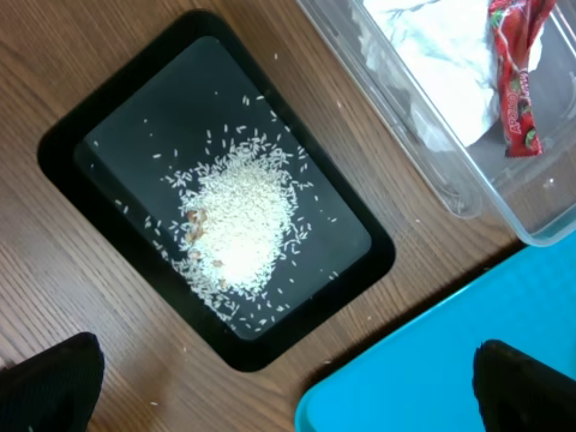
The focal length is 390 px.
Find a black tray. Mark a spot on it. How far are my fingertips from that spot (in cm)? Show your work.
Where the fingertips would meet: at (288, 355), depth ≈ 9.5 cm
Black tray: at (171, 97), depth ≈ 34.1 cm
Forward = object depth - fingertip depth = 34.1 - 9.5 = 24.6 cm
Right of the fingertips ≈ -10.5 cm
Down from the fingertips ≈ -13.9 cm
Total distance = sqrt(forward^2 + right^2 + down^2) = sqrt(24.6^2 + (-10.5)^2 + (-13.9)^2) = 30.1 cm
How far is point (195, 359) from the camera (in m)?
0.395
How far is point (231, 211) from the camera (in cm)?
36.6
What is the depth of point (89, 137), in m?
0.343
